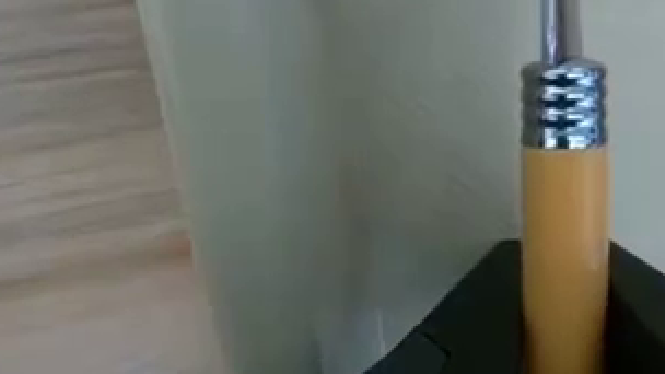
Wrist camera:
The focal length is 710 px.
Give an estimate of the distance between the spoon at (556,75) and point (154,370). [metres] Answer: 0.061 m
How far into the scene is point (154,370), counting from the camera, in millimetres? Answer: 95 mm
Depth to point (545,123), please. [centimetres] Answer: 7.7 cm
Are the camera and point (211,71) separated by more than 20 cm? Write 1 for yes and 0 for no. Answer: 0
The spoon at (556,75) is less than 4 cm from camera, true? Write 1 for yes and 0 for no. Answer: 0
